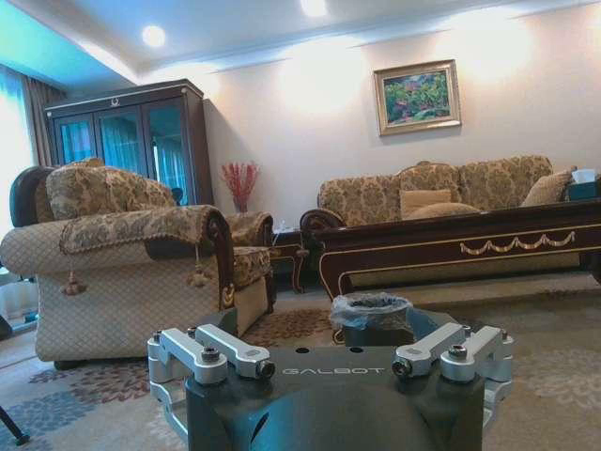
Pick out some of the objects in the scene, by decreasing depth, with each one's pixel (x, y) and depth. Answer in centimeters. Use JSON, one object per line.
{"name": "vase with red flowers", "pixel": [240, 178], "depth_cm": 380.6}
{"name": "gray curtain", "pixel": [38, 94], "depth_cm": 374.7}
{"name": "framed painting", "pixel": [410, 99], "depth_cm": 367.6}
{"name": "dark wooden cabinet", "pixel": [153, 131], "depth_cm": 363.5}
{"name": "beige pillow", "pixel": [410, 201], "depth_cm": 329.9}
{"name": "beige floral sofa", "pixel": [501, 183], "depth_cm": 325.3}
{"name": "wooden side table", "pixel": [285, 244], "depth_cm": 303.1}
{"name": "beige pillow", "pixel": [550, 189], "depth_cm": 283.4}
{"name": "beige pillow", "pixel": [447, 209], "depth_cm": 276.6}
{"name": "beige patterned armchair", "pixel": [251, 233], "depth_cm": 229.3}
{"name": "beige pillow", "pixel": [76, 191], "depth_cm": 165.8}
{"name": "dark wooden coffee table", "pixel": [565, 226], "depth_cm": 152.8}
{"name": "beige floral sofa", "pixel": [115, 261], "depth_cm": 149.7}
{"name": "floral area rug", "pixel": [100, 406], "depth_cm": 126.0}
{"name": "black trash can", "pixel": [363, 319], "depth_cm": 108.8}
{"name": "floral area rug", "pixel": [553, 403], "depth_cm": 97.2}

